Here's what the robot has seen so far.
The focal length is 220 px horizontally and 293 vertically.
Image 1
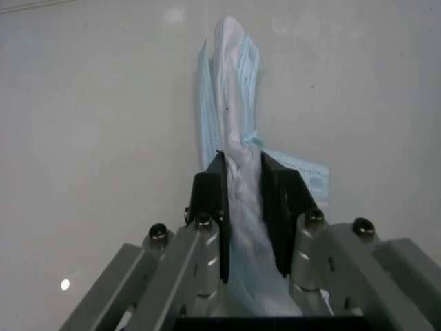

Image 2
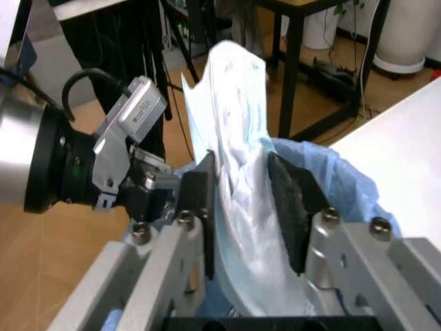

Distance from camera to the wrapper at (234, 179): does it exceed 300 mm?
no
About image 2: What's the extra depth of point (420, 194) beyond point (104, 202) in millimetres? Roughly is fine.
Around 98 mm, I think.
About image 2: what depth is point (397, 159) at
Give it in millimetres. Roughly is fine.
426 mm.
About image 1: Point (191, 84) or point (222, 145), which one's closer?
Point (222, 145) is nearer.
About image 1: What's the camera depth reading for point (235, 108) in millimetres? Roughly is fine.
Around 142 mm.
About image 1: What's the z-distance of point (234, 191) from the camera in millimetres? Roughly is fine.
131 mm or so.
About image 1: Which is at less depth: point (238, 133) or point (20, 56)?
Point (238, 133) is the nearer one.
